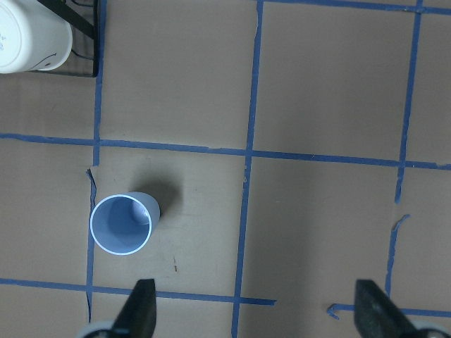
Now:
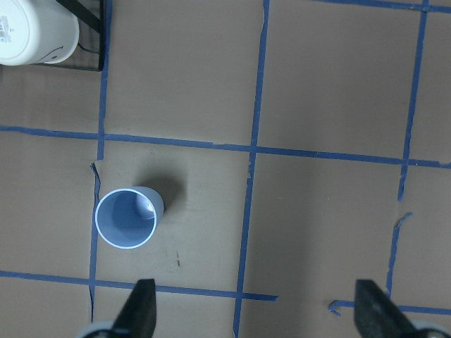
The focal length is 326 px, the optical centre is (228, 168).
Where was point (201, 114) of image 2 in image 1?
[196, 118]
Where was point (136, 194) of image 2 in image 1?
[131, 200]
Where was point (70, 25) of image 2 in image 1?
[63, 32]
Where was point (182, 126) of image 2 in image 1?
[177, 131]
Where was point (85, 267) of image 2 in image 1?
[82, 273]
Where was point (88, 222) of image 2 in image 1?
[84, 228]
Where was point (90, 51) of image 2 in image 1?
[84, 58]
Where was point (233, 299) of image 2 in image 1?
[231, 304]
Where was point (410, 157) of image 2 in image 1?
[407, 159]
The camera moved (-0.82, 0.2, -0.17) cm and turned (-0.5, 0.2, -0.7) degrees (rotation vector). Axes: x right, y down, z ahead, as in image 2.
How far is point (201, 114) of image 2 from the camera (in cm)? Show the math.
In image 1: (196, 118)
Lens distortion: small
Without the rotation = (196, 118) rotated by (0.5, -0.2, 0.7) degrees = (195, 115)
Parallax in x = 195 - 201 = -6 px, too small to triangulate
Depth by eye ~ 51.0 cm
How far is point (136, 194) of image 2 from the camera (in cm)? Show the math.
In image 1: (131, 200)
Lens distortion: small
Without the rotation = (131, 200) rotated by (0.5, -0.2, 0.7) degrees = (129, 196)
Parallax in x = 129 - 136 = -7 px, too small to triangulate
Depth by eye ~ 52.2 cm
